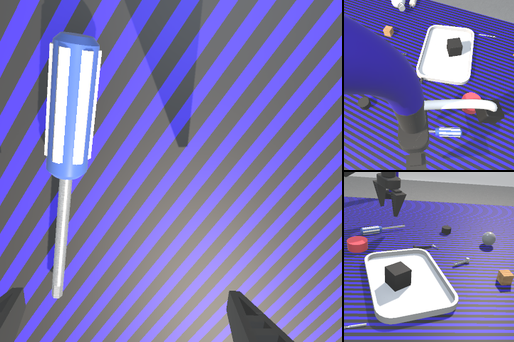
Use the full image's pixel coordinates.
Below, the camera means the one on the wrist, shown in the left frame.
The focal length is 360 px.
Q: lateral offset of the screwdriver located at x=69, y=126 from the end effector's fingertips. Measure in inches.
1 left
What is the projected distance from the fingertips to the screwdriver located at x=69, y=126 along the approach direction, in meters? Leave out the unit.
0.03
